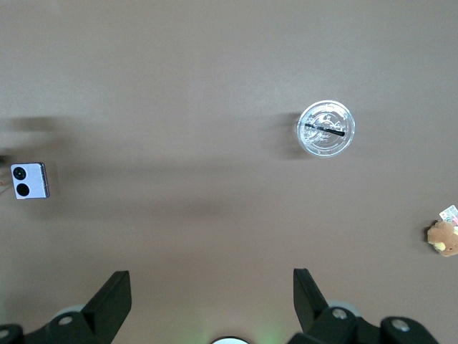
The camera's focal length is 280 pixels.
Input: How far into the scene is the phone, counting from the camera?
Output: 25.5 inches
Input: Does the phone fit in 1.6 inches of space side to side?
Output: No
